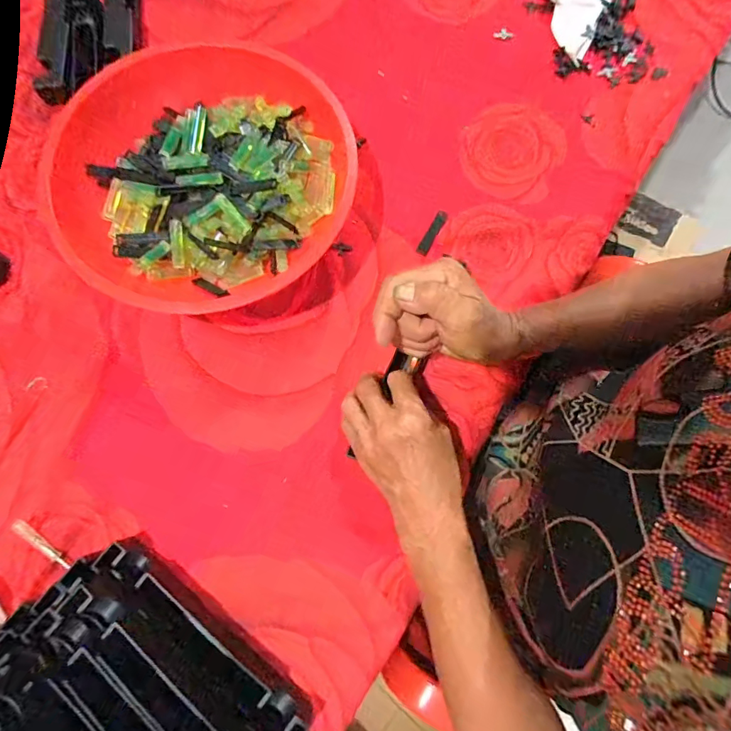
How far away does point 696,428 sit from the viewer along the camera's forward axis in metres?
0.210

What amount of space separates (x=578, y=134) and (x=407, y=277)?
0.988ft

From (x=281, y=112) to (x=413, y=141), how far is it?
0.441 ft

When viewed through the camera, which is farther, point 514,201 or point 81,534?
point 514,201

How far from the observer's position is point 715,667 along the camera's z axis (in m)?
0.156

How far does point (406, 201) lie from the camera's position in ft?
1.397

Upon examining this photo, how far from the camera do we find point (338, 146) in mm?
386

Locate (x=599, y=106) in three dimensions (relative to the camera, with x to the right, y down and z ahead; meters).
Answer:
(0.243, -0.270, 0.460)

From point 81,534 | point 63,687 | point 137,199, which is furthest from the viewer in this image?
point 137,199

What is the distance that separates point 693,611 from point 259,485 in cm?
29.0

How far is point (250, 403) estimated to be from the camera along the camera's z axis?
0.382 metres

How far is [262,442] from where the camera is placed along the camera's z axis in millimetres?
373

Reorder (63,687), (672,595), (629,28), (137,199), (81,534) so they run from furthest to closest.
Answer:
1. (629,28)
2. (137,199)
3. (81,534)
4. (63,687)
5. (672,595)

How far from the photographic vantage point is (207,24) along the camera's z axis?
492mm

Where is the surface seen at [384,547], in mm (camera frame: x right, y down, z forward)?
(15, 144, 350)

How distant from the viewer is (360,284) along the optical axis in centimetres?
41.6

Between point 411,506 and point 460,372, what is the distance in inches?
5.21

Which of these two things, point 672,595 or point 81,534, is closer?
point 672,595

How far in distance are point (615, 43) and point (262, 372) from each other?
0.505 meters

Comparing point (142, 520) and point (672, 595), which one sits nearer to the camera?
point (672, 595)

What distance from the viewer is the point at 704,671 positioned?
15.8cm

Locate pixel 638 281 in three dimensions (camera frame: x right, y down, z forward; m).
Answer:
(0.212, -0.065, 0.344)

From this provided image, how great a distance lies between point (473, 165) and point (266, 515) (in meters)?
0.383
